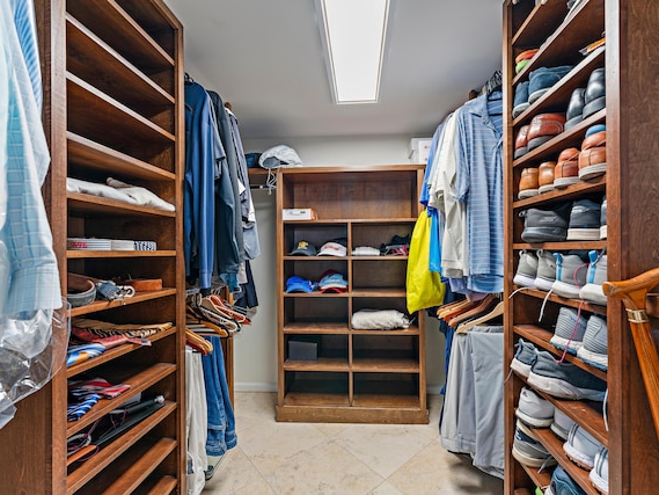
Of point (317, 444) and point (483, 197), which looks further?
point (317, 444)

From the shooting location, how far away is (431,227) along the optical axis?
6.09ft

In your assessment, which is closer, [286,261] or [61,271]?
[61,271]

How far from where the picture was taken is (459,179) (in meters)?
1.50

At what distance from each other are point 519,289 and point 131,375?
1485 millimetres

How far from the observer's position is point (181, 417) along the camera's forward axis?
1371 millimetres

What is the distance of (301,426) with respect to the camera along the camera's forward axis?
2.26m

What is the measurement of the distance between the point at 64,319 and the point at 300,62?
1471 millimetres

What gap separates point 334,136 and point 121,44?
1.69 m

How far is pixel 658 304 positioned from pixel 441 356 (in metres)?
2.22

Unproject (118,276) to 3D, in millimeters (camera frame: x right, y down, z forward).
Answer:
(-877, 121, 1415)

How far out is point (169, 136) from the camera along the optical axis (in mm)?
1317

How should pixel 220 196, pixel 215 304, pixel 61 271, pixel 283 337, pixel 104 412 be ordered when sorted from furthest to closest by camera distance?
pixel 283 337
pixel 215 304
pixel 220 196
pixel 104 412
pixel 61 271

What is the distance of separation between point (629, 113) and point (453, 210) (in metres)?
0.90

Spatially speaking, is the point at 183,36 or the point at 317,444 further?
the point at 317,444

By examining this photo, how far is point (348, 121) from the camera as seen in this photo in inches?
94.7

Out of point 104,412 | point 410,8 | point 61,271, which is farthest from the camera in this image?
point 410,8

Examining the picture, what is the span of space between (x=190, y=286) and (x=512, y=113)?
160 centimetres

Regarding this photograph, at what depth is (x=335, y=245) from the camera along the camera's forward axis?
2444mm

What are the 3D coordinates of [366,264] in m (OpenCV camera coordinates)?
(0.32, 0.15, 2.72)

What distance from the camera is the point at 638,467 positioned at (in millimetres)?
671

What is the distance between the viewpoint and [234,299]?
8.52 ft

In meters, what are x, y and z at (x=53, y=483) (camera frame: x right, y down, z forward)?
(-0.64, 0.55, 0.79)
